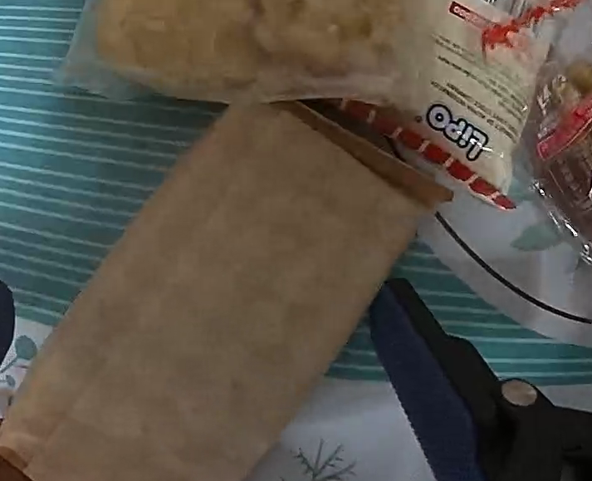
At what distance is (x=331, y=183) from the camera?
0.342 ft

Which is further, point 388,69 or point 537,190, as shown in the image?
point 537,190

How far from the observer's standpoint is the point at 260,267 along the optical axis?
101 millimetres

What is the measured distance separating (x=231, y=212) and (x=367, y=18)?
1.81 inches

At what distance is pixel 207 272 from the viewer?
9.9cm

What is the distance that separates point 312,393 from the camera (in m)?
0.112

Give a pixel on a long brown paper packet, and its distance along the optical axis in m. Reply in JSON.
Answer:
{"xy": [222, 318], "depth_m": 0.099}

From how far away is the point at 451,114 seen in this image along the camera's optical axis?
11.7 centimetres

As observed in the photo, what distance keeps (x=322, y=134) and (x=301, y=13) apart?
27 mm

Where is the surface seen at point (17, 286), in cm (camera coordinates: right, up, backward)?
(-6.5, -1.3, -10.9)

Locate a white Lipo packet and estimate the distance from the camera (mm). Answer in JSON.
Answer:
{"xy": [472, 77], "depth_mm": 118}

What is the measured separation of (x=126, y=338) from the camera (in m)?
0.097

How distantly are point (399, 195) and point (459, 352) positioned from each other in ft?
0.119

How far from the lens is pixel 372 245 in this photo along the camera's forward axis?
0.105m

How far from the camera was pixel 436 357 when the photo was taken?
3.43 inches

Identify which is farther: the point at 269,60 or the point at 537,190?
the point at 537,190

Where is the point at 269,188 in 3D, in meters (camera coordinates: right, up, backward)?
(-0.005, 0.010, -0.102)

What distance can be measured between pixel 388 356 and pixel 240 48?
0.069 meters

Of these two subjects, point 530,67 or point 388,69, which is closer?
point 388,69
